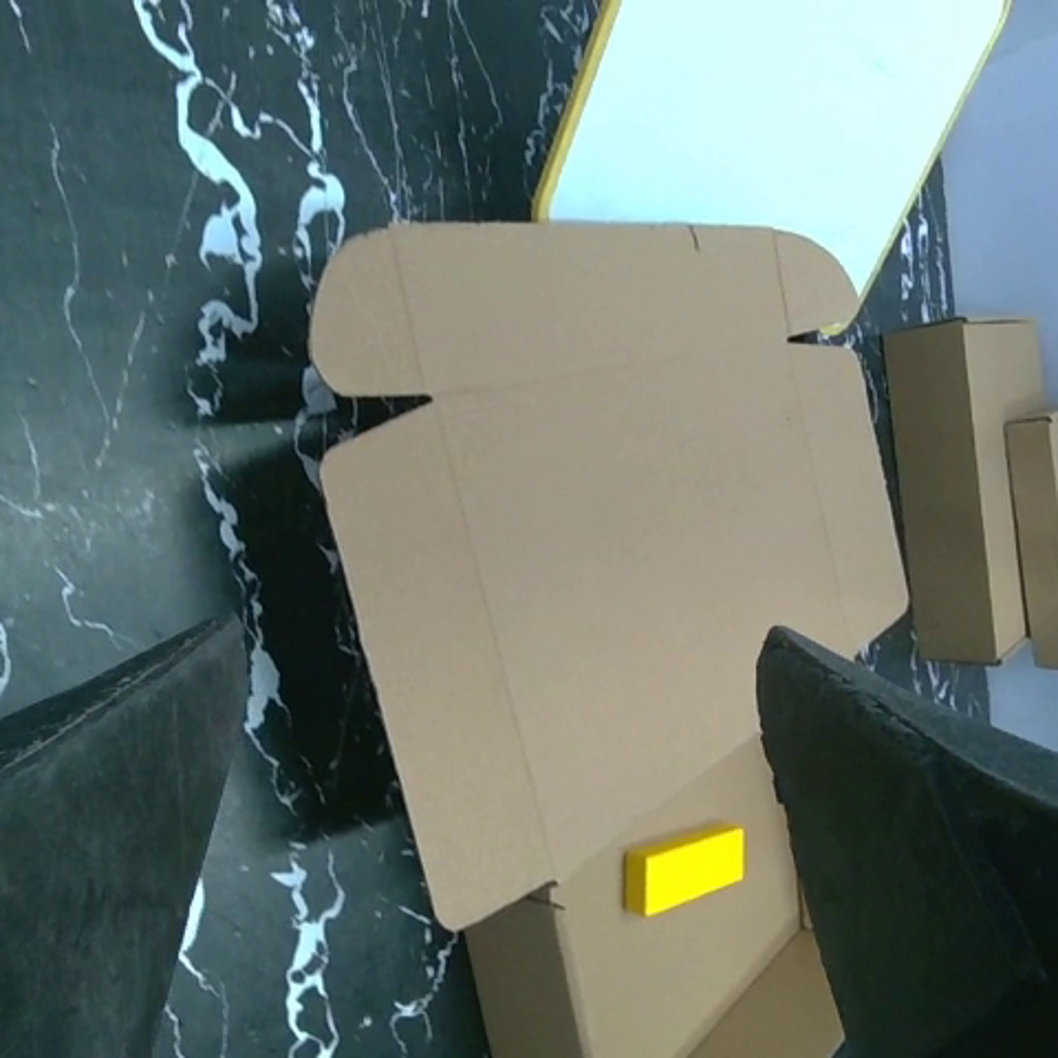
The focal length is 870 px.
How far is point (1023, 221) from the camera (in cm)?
78.3
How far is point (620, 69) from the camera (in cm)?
34.5
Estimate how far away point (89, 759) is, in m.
0.095
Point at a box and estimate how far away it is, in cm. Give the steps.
Location: (966, 375)
Edges: (959, 320), (990, 662)
Apparent size = √((990 - 959)² + (662 - 320)²) = 343 px
Physical size ≈ 25.8 cm
Depth = focal length × physical size / apparent size = 870 × 25.8 / 343 = 65.4 cm
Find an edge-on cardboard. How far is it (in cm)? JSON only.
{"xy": [638, 483], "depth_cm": 36.9}
